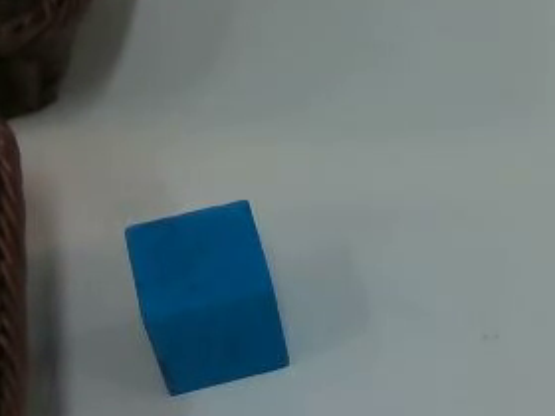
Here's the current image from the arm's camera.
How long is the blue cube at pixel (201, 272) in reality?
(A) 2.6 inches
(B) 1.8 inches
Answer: (A) 2.6 inches
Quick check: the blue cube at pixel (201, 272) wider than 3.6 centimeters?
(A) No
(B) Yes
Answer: (B) Yes
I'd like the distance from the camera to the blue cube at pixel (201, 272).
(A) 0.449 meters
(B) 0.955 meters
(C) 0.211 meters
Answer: (A) 0.449 meters
